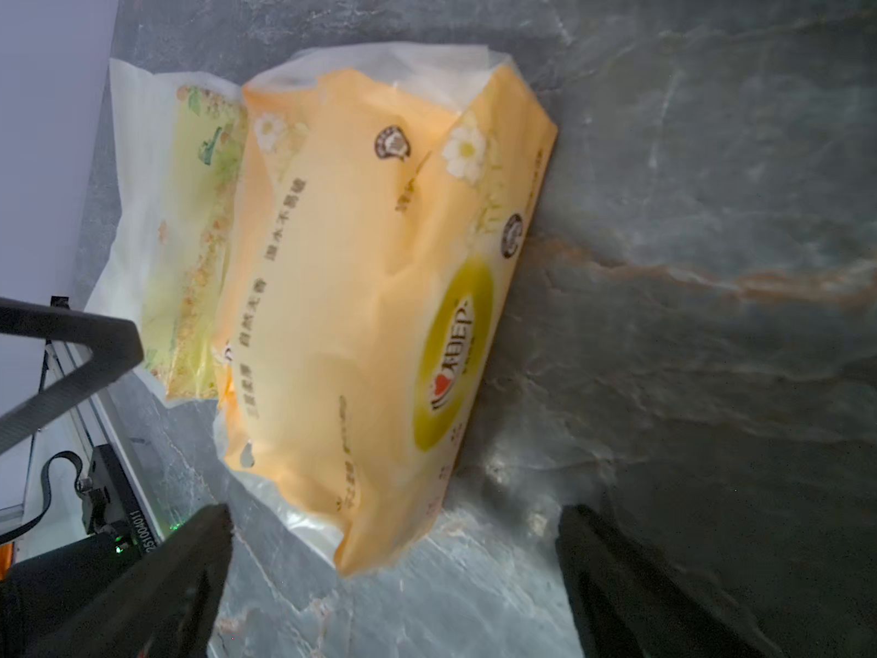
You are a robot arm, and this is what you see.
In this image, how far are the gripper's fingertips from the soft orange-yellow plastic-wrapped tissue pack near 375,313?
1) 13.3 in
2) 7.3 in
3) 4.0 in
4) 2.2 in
4) 2.2 in
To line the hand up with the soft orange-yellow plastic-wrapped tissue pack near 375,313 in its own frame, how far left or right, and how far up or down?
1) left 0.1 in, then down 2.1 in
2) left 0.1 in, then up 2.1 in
2) left 0.1 in, then up 2.1 in
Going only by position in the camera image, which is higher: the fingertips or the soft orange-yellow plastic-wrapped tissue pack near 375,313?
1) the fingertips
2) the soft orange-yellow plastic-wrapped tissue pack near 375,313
2) the soft orange-yellow plastic-wrapped tissue pack near 375,313
